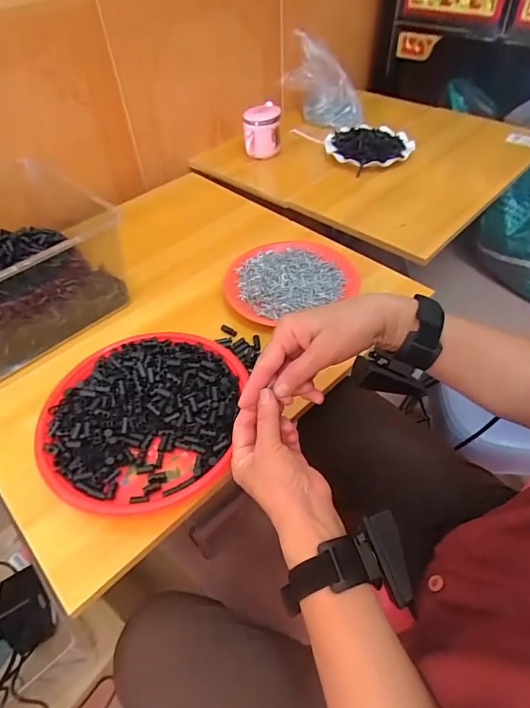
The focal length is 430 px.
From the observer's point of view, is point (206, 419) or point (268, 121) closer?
point (206, 419)

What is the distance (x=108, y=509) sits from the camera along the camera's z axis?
1.370 ft

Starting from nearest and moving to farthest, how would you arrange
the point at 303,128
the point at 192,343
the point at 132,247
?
1. the point at 192,343
2. the point at 132,247
3. the point at 303,128

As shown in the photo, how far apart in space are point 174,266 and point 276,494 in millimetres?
477

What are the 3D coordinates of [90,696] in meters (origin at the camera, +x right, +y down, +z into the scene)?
(-0.232, 0.454, 0.567)

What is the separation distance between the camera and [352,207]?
78.6 cm

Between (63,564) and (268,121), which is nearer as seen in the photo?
(63,564)

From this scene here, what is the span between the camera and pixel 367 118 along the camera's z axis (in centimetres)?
110.0

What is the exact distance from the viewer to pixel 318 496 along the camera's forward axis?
355mm

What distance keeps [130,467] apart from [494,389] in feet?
1.254

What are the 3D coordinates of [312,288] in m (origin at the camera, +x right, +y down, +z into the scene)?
(0.070, -0.095, 0.626)

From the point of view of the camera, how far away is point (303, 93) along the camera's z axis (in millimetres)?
1044

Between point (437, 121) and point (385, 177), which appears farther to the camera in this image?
point (437, 121)

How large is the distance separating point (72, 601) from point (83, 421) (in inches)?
6.94

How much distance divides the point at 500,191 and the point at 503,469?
1.736 feet

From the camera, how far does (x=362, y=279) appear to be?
2.161ft

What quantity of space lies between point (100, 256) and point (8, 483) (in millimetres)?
373

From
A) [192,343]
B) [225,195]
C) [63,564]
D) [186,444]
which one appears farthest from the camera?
[225,195]

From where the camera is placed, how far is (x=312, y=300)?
0.618 m

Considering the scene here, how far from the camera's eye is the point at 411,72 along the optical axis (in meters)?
1.189

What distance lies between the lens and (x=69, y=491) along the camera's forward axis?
43.5 centimetres

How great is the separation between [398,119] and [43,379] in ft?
3.438

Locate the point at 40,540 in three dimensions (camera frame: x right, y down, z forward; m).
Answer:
(-0.220, 0.182, 0.419)
